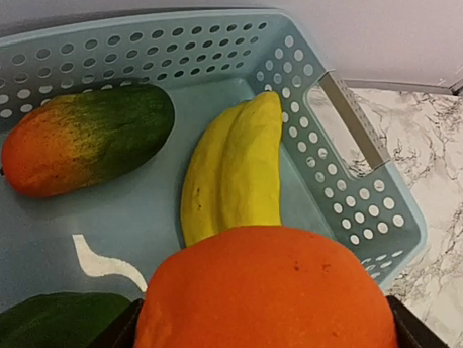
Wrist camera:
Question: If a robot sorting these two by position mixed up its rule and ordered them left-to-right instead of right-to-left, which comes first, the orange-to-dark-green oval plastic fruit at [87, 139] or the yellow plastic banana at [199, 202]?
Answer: the orange-to-dark-green oval plastic fruit

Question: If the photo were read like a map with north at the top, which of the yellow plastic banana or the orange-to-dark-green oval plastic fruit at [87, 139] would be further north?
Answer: the orange-to-dark-green oval plastic fruit

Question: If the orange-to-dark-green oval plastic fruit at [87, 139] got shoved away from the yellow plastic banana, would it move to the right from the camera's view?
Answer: no

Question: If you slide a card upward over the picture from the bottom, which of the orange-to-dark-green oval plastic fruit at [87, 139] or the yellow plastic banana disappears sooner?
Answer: the yellow plastic banana

